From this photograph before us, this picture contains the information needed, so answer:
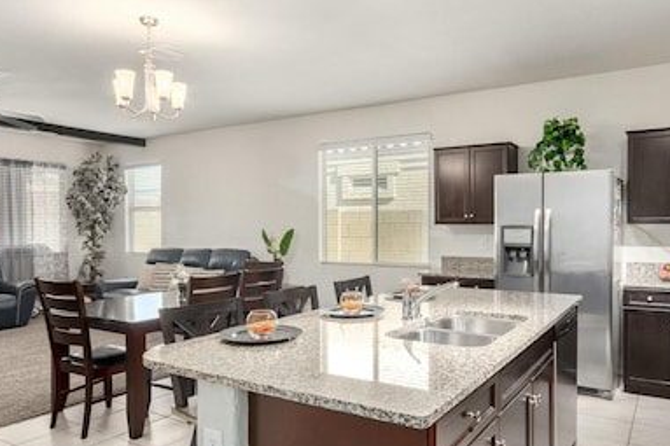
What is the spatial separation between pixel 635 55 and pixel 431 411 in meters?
4.20

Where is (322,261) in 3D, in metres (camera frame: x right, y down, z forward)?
(-0.15, 0.48, 6.65)

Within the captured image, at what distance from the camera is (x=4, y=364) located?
16.8ft

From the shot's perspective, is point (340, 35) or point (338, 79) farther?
point (338, 79)

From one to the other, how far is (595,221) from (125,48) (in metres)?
3.97

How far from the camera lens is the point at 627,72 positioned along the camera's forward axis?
15.4 feet

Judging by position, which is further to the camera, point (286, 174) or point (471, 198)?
point (286, 174)

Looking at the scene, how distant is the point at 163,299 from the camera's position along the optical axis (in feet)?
13.9

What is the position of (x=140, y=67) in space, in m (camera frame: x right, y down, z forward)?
(-1.72, -1.38, 4.79)

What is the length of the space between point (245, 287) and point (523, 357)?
2639mm

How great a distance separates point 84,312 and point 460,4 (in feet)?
10.1

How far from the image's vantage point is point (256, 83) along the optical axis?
5.28 meters

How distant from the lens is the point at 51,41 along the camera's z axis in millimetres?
4088

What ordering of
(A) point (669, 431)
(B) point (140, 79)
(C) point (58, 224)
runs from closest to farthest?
(A) point (669, 431) → (B) point (140, 79) → (C) point (58, 224)

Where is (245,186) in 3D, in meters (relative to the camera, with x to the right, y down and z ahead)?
(-1.22, -0.51, 7.38)

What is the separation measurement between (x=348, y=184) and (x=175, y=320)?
437 cm

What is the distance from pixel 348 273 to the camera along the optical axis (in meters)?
6.42

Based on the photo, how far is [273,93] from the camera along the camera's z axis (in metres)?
5.69

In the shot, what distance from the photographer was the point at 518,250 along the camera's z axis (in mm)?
4518

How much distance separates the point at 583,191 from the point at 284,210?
12.6 ft

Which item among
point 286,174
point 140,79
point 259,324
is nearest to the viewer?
point 259,324

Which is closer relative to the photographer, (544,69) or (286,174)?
(544,69)

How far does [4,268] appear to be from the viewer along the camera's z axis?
7656 millimetres
